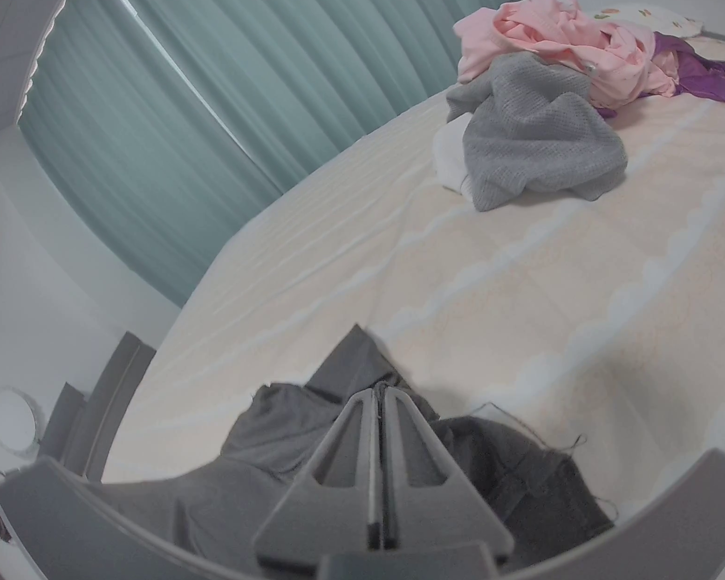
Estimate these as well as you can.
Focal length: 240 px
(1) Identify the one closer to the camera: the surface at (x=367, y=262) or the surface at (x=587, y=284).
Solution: surface at (x=587, y=284)
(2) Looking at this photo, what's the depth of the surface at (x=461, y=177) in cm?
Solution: 20.3
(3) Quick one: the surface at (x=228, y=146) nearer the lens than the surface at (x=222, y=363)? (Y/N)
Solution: N.
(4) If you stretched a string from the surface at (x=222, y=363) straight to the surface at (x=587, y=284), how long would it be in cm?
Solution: 37.9
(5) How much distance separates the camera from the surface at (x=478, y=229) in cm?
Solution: 17.4
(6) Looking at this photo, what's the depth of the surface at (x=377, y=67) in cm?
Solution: 88.7
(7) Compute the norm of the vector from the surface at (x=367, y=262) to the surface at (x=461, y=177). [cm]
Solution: 12.5
